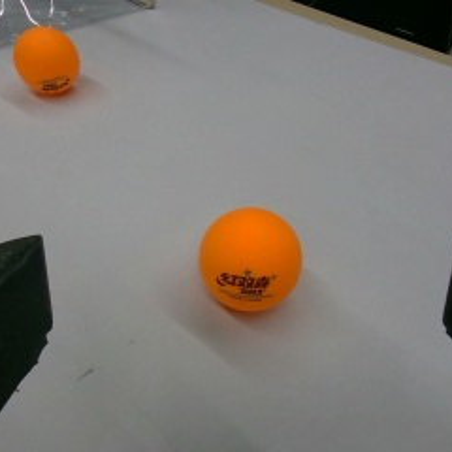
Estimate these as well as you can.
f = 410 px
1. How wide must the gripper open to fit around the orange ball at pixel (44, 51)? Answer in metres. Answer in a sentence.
Width-wise, the orange ball at pixel (44, 51) comes in at 0.039 meters.
